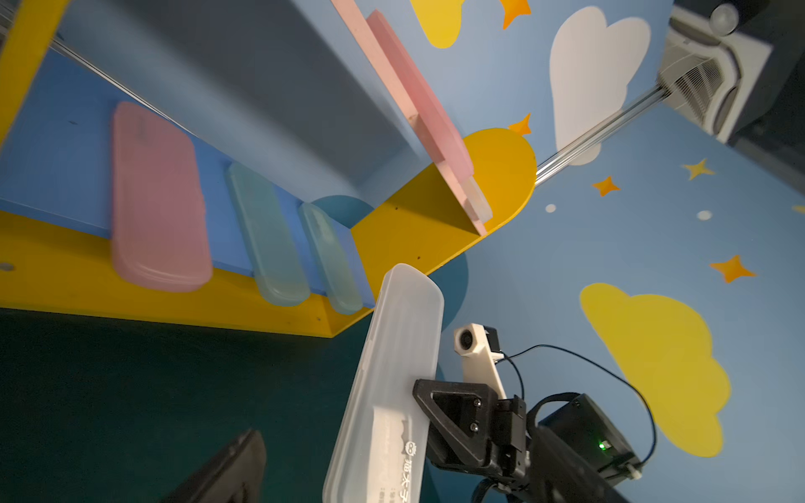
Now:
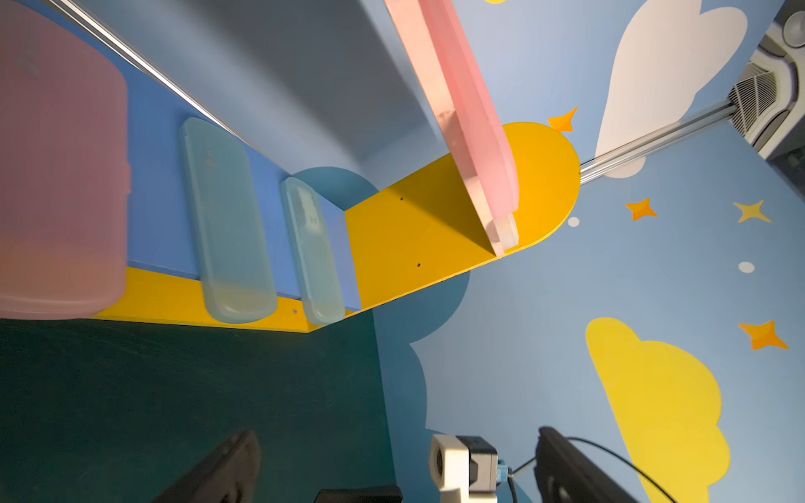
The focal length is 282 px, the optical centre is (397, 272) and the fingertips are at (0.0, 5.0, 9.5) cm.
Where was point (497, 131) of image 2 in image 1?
[445, 119]
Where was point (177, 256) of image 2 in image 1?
[237, 257]
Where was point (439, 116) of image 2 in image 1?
[409, 120]
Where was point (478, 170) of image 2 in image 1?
[443, 153]
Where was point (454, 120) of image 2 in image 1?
[419, 120]
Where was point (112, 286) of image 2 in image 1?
[204, 268]
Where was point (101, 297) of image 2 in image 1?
[198, 275]
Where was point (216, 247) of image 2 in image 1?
[263, 248]
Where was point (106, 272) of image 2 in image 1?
[200, 259]
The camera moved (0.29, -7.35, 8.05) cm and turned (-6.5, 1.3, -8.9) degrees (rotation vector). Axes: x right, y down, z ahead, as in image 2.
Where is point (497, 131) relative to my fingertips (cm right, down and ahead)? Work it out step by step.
Same point in image 1: (445, 119)
Lens distortion: small, but non-square pixels can throw off triangulation
Depth by eye ~ 16.4 cm
Right of the camera ~ 5.8 cm
Down from the camera ~ -7.7 cm
Offset = (right, down, depth) - fingertips = (5.8, -7.7, 16.4) - (0.0, 5.0, 9.5) = (5.8, -12.7, 6.9) cm
Is that point where the fingertips would close? no
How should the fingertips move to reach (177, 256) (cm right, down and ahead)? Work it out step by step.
Same point in image 1: (237, 257)
Lens distortion: small
Corrected for the turn = (237, 257) rotated by (6.5, -1.3, 8.9) degrees = (232, 198)
Disparity in y = 198 - 256 = -58 px
Pixels from centre = 198 - 272 = -74 px
Depth = (focal length * move down - pixels from centre * move ahead) / disparity = (282 * (-7.35) - (-74) * 8.05) / (-58) = (-2072.7 - (-595.7)) / (-58) = -1477 / (-58) = 25.5 cm
Right of the camera = (x - centre x) * depth / focal length = (177 - 397) * 25.5 / 282 = -19.9 cm
Down from the camera = (y - centre y) * depth / focal length = (256 - 272) * 25.5 / 282 = -1.4 cm
Offset = (right, down, depth) - fingertips = (-19.9, -1.4, 25.5) - (0.0, 5.0, 9.5) = (-19.9, -6.4, 16.0) cm
Is that point where the fingertips would close? no
